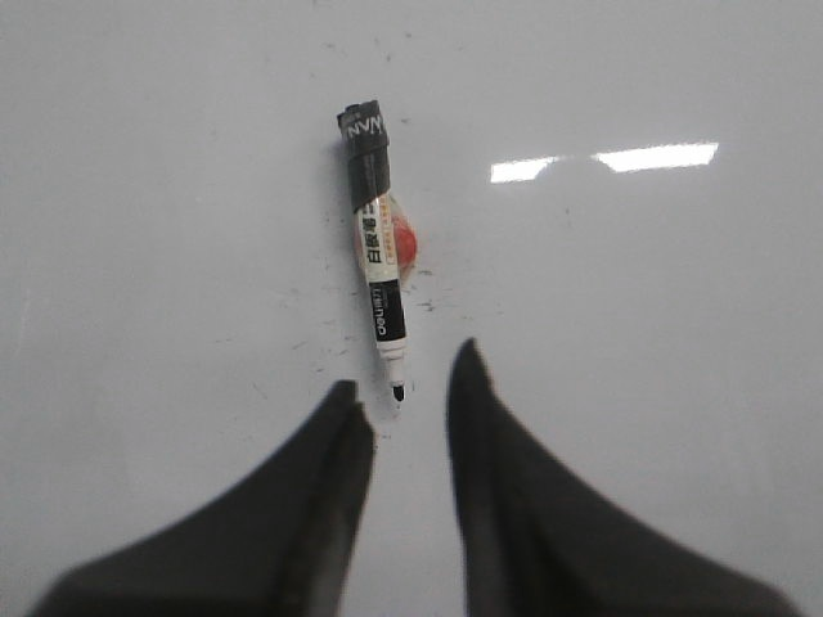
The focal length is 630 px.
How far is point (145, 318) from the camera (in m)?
0.33
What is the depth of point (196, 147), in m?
0.32
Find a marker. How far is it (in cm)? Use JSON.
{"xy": [361, 122], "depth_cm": 28.1}
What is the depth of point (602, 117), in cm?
30.4
